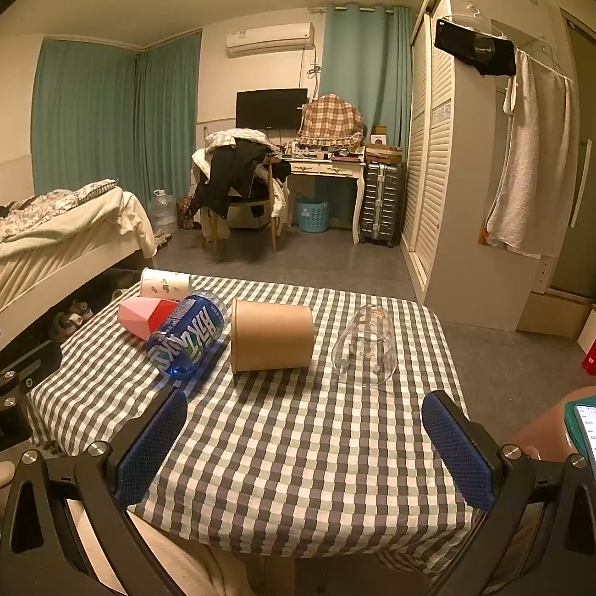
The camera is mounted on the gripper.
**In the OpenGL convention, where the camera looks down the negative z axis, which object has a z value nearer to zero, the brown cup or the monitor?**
the brown cup

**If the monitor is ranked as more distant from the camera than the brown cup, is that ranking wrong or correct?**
correct

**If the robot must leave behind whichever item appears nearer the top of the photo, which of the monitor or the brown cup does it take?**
the brown cup

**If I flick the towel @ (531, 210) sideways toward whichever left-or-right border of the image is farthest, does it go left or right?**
left

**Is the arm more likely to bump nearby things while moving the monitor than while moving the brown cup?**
yes

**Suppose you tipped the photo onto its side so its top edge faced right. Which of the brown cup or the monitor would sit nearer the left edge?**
the brown cup

